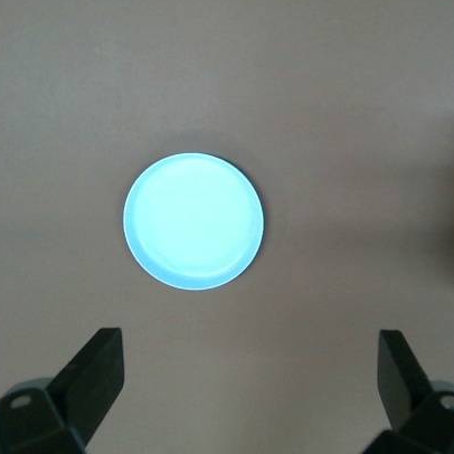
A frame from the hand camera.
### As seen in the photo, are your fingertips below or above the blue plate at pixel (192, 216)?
Below.

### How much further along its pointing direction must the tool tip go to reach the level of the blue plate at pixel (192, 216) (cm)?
42.3

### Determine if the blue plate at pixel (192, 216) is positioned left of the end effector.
Yes.

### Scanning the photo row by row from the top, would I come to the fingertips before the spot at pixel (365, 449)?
Yes.

